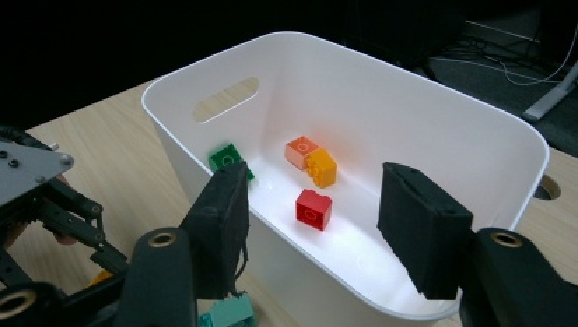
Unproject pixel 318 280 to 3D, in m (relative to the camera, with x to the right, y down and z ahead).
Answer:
(0.014, 0.056, 0.146)

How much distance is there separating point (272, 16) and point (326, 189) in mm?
1156

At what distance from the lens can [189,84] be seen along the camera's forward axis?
273 mm

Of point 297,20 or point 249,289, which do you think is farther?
point 297,20

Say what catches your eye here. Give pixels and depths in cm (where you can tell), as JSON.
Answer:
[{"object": "green brick", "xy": [227, 158]}, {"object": "red brick", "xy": [314, 207], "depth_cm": 29.7}]

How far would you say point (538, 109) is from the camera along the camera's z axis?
143.9 cm

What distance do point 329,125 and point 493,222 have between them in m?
0.19

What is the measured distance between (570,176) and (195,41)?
1.03 meters

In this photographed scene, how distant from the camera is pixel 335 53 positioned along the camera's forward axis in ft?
0.97

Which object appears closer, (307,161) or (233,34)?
(307,161)

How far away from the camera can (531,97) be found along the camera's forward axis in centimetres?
158.0

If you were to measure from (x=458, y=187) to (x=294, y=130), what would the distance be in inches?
7.65

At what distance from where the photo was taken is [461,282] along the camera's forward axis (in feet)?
0.24

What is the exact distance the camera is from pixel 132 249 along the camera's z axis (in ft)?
1.01

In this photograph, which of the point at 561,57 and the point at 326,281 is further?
the point at 561,57

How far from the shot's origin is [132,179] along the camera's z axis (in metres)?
0.37

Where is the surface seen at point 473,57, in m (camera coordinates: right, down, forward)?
(1.141, -0.653, 1.866)

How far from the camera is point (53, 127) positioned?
17.41 inches
